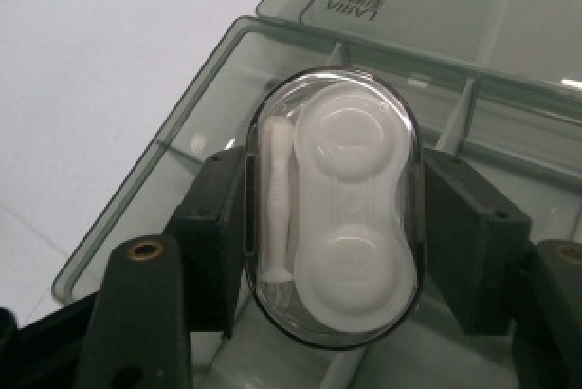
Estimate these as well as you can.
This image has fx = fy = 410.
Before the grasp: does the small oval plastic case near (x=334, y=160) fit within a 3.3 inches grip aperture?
Yep.

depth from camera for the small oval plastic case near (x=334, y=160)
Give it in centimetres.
The depth is 8.1 centimetres.

